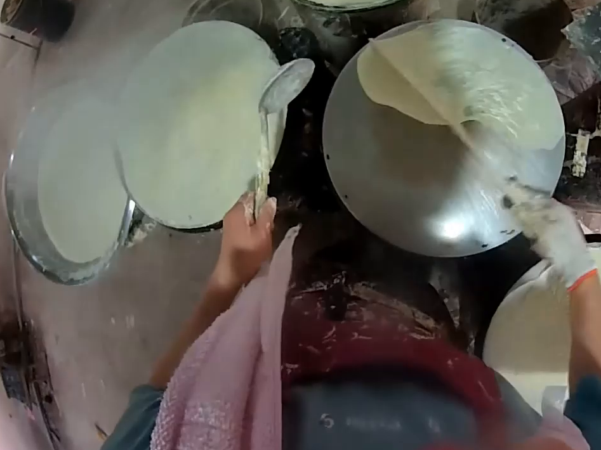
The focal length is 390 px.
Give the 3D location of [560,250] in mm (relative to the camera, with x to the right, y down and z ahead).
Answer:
(331, 35, 423)

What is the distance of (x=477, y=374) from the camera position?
12.29 inches

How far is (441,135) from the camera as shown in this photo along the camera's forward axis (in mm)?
550

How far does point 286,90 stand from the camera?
527mm

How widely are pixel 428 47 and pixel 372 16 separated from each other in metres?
0.217

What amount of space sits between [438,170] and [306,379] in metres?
0.403

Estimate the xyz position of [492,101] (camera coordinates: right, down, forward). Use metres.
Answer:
(0.289, -0.195, 0.531)

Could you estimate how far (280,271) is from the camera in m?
0.323

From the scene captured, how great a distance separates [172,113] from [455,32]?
0.508 m

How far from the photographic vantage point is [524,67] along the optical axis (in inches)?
20.25

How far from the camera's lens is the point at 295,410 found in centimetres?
25.0

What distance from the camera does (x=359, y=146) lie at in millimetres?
598

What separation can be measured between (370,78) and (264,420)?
508 mm

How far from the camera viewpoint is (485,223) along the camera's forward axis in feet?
1.811

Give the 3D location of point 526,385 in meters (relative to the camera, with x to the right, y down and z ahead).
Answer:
(0.352, 0.271, 0.521)

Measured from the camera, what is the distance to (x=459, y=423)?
23.5cm
